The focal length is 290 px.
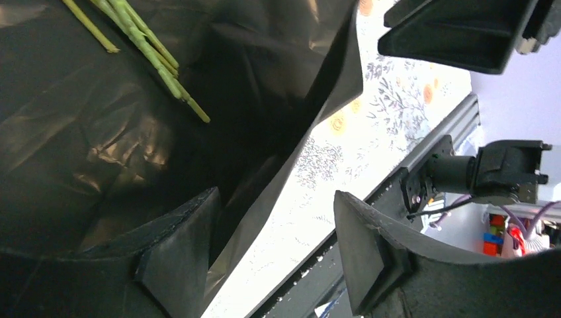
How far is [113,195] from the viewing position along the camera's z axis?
182 mm

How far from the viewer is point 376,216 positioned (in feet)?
0.336

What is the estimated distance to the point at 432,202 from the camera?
1.603 feet

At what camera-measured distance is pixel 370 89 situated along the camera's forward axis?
1.234 feet

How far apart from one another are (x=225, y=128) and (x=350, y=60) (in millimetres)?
192

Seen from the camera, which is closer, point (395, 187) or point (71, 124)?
point (71, 124)

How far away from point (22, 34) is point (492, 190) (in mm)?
508

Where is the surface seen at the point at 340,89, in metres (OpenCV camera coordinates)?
(0.068, -0.083, 0.328)

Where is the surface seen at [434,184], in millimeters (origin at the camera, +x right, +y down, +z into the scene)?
(254, 37, 471)

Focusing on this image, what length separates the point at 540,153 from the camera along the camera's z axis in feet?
1.198

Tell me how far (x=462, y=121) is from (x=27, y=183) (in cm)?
69.2

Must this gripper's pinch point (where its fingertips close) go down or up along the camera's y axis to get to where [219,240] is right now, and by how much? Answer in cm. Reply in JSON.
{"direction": "down", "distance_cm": 4.4}

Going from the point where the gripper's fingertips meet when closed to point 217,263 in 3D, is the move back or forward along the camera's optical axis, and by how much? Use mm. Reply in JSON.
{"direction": "forward", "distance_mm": 80}

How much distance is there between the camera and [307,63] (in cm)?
29.5

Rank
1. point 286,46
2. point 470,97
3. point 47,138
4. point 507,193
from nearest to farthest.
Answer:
point 47,138, point 286,46, point 507,193, point 470,97

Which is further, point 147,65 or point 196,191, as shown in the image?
point 196,191

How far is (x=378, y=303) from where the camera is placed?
0.083 meters

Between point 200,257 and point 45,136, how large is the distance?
0.124 m

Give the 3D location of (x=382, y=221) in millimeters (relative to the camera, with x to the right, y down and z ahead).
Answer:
(35, 21, 98)

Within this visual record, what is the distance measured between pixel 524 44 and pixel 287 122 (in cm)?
18.2

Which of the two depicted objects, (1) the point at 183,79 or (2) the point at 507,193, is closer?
(1) the point at 183,79

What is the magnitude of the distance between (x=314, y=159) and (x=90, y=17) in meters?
0.222

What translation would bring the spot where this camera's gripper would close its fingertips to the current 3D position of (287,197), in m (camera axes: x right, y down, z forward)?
(0.008, 0.017, 0.134)

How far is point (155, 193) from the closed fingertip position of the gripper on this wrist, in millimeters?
100

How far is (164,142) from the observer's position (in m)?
0.202

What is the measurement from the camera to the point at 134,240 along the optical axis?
8.1 cm

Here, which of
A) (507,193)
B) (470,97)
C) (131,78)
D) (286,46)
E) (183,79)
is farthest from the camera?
(470,97)
